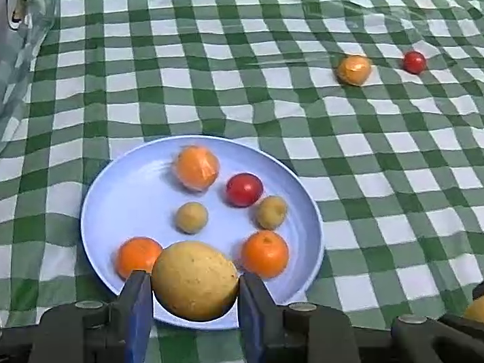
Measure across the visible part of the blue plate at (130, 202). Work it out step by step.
True size ≈ 19.7 cm
Opposite edges: (82, 209), (321, 225)
Apparent size = √((321 - 82)² + (225 - 209)²) = 240 px
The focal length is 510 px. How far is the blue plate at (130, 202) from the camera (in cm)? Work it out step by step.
Depth = focal length · true size / apparent size = 510 · 19.7 / 240 = 41.9 cm
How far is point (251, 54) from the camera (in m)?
0.61
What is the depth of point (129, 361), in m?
0.10
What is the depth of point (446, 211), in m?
0.45
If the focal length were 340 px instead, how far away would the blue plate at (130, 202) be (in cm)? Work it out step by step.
Depth = focal length · true size / apparent size = 340 · 19.7 / 240 = 27.9 cm
